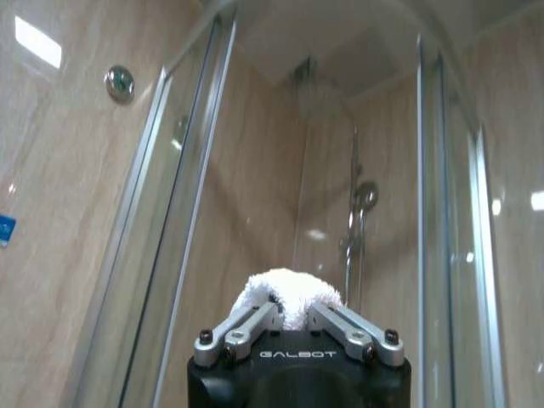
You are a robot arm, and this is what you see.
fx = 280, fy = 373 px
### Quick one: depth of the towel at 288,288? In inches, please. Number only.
7.3

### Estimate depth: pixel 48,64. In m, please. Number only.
0.826

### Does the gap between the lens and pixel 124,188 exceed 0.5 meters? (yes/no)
Yes

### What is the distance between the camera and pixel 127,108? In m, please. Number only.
0.968

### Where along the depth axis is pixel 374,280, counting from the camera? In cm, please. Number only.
111.8

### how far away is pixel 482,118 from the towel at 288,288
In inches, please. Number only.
43.7

